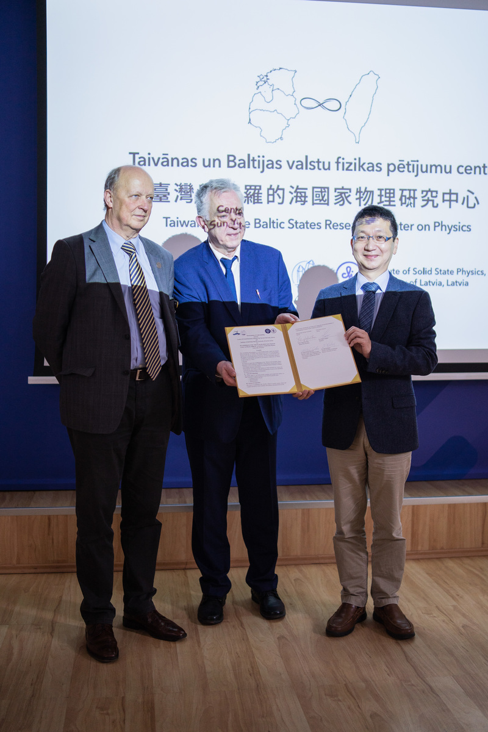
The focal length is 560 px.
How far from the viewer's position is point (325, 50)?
3.00 metres

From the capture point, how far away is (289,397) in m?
3.30

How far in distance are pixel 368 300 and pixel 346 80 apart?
1534 millimetres

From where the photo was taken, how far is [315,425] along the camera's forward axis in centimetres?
332

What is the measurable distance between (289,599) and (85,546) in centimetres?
100

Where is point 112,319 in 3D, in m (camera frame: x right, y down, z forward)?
(-0.47, -0.17, 2.01)

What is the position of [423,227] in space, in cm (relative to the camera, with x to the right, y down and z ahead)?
(100, -77, 311)

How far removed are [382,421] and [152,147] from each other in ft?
6.08

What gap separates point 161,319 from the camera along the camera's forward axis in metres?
2.15

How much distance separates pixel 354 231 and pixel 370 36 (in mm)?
1533

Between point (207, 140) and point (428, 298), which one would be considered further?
point (207, 140)

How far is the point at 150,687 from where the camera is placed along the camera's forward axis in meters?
1.87

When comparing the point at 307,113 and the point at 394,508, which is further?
the point at 307,113

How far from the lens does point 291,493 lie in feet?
10.2

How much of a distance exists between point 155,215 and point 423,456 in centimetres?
211

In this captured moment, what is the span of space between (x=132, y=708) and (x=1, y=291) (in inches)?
85.4

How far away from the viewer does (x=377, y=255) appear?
7.03 ft

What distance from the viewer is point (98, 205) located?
2.91 meters

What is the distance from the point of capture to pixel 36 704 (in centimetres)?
177

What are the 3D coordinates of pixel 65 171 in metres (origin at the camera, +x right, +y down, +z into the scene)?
(-0.92, -1.00, 2.88)

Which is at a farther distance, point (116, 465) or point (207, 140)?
point (207, 140)
